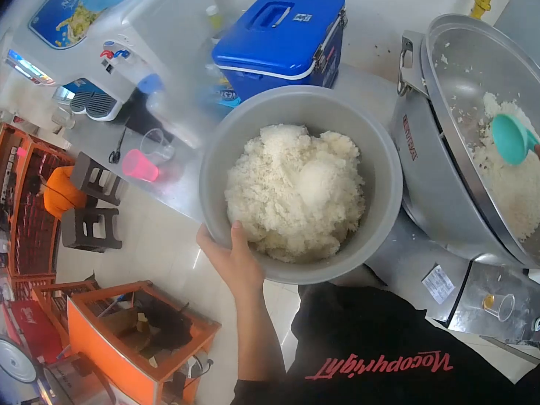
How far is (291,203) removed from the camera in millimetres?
437

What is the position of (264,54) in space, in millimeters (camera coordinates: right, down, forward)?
(-17, -282, 366)

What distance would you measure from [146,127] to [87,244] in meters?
1.70

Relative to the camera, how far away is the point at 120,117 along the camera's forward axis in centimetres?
77.3

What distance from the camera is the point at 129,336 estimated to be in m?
1.16

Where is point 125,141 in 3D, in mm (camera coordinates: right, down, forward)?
(-595, -249, 766)

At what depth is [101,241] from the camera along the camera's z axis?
5.294 ft

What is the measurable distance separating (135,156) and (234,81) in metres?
0.37

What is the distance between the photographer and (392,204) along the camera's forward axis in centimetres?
33.6

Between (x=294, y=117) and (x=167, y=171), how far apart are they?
458 millimetres

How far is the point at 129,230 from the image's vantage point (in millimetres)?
1572

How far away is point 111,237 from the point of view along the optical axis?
1.59 m

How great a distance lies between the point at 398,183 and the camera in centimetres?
33.6

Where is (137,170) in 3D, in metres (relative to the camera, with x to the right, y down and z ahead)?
(-0.403, -0.098, 0.594)

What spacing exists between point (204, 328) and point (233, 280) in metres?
1.25

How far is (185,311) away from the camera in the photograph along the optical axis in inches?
52.69

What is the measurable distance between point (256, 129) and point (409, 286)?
56.7 centimetres
